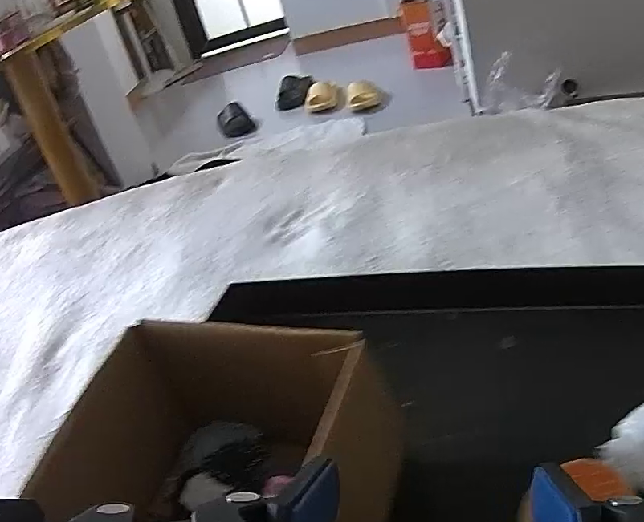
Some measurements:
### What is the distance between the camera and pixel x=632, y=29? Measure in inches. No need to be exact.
~53in

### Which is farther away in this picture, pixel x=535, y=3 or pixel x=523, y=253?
Pixel x=535, y=3

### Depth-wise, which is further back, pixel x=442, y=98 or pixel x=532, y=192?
Pixel x=442, y=98

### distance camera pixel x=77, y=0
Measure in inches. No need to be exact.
~40in

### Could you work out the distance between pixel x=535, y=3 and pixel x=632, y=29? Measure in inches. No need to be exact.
~11in

